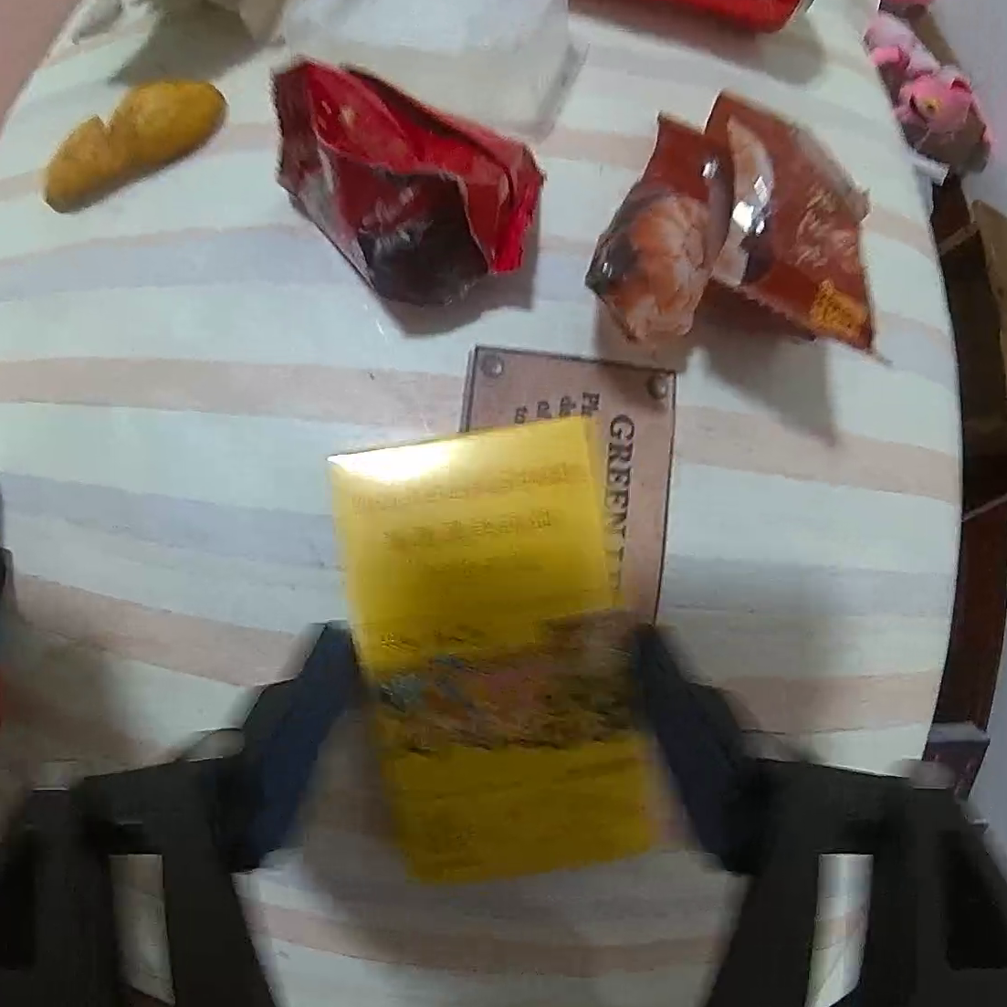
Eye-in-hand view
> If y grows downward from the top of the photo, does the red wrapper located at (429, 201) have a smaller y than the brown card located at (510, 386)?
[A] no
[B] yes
B
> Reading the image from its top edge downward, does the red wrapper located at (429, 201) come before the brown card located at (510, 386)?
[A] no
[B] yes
B
